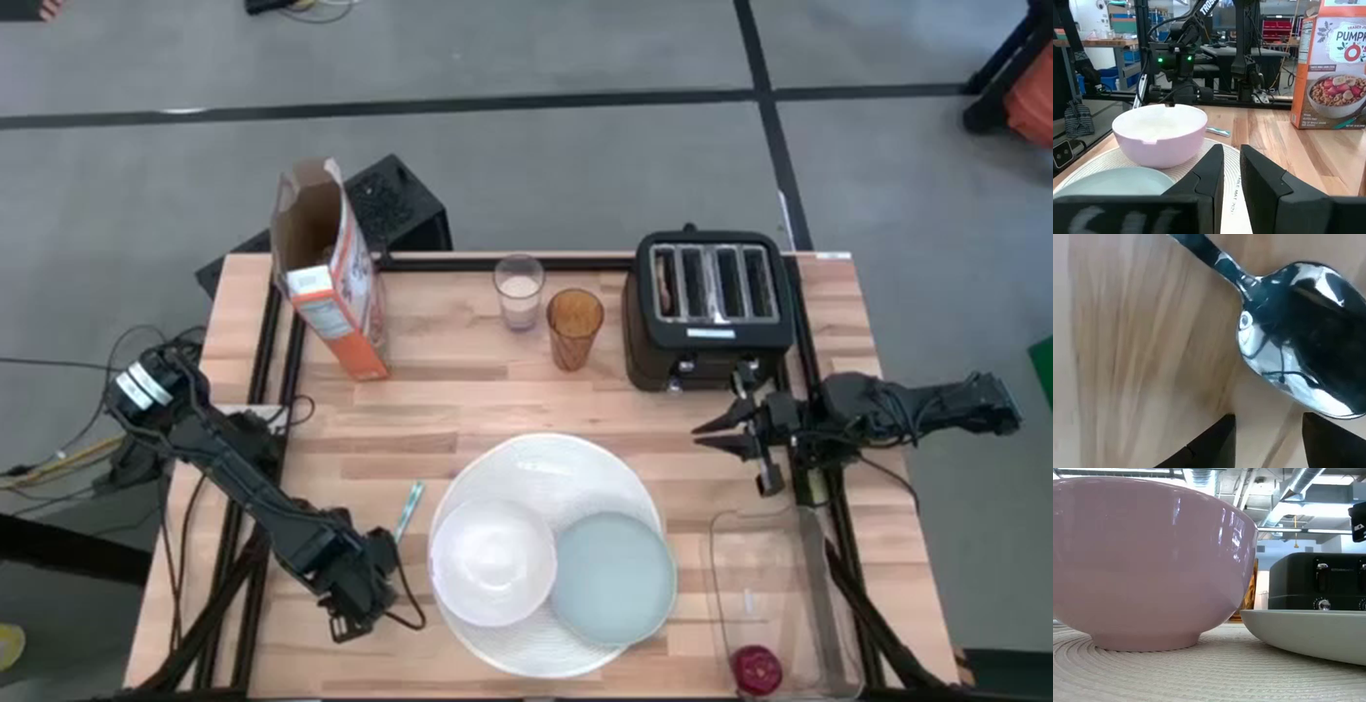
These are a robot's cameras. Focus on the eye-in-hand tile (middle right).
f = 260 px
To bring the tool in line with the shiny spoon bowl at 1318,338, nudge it right.
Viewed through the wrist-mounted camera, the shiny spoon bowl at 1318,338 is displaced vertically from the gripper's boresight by 38 millimetres up.
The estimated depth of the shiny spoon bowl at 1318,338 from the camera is 89 millimetres.
